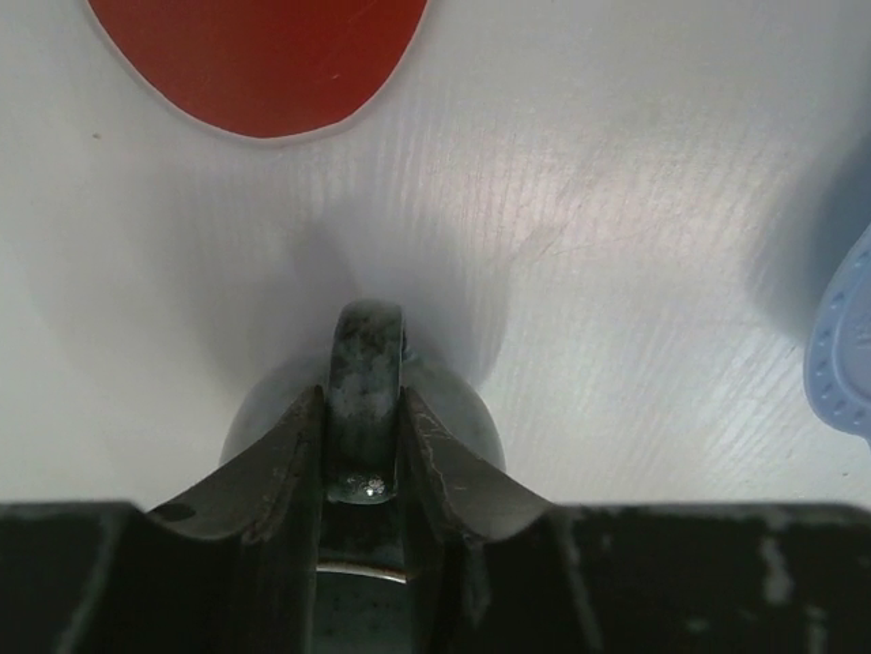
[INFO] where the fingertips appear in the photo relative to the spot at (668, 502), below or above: above
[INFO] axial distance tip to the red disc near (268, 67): 0.060 m
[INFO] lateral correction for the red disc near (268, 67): left
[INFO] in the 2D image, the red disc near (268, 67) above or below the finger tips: above
